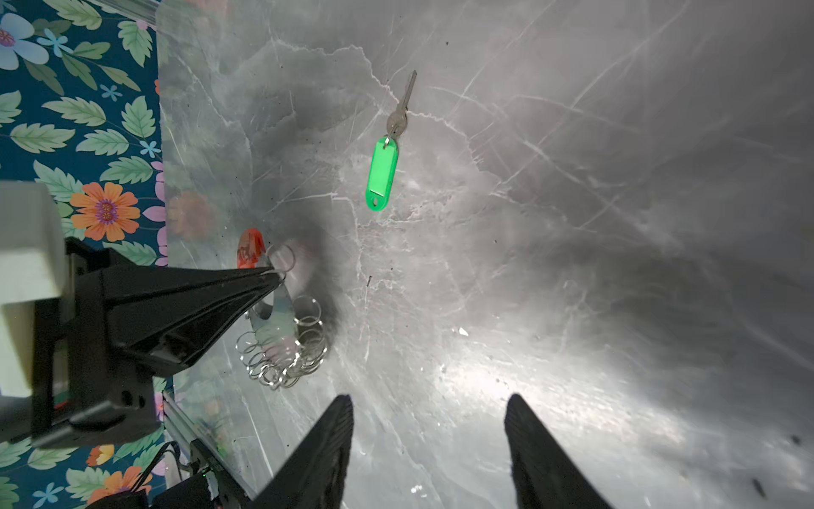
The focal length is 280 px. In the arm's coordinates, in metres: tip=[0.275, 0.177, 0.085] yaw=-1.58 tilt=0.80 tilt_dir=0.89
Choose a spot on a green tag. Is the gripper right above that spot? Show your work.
Green tag: pixel (386, 154)
Going straight down, the gripper lands at: (509, 347)
Gap right in the picture ≈ -0.084 m
Gap up in the picture ≈ 0.108 m
Picture right, in the arm's axes = (cos(yaw), sin(yaw)) = (cos(-1.58), sin(-1.58)) = (-0.009, -1.000)
Picture up, in the arm's axes = (-sin(yaw), cos(yaw)) = (1.000, -0.009)
Move = gap right × picture right + gap up × picture up = -0.084 × (-0.009, -1.000) + 0.108 × (1.000, -0.009) = (0.109, 0.083) m
Goal = tip + move = (0.275, 0.177) + (0.109, 0.083) = (0.384, 0.260) m
Length of the move = √(0.109² + 0.083²) = 0.137 m
Lined up (within 0.02 m)? 0.137 ≥ 0.02, so no
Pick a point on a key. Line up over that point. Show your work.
Key: pixel (397, 121)
Going straight down, the gripper lands at: (509, 347)
Gap right in the picture ≈ -0.074 m
Gap up in the picture ≈ 0.127 m
Picture right, in the arm's axes = (cos(yaw), sin(yaw)) = (cos(-1.58), sin(-1.58)) = (-0.009, -1.000)
Picture up, in the arm's axes = (-sin(yaw), cos(yaw)) = (1.000, -0.009)
Move = gap right × picture right + gap up × picture up = -0.074 × (-0.009, -1.000) + 0.127 × (1.000, -0.009) = (0.128, 0.073) m
Goal = tip + move = (0.275, 0.177) + (0.128, 0.073) = (0.403, 0.250) m
Length of the move = √(0.128² + 0.073²) = 0.147 m
Lined up to begin with (within 0.02 m)? 0.147 ≥ 0.02, so no
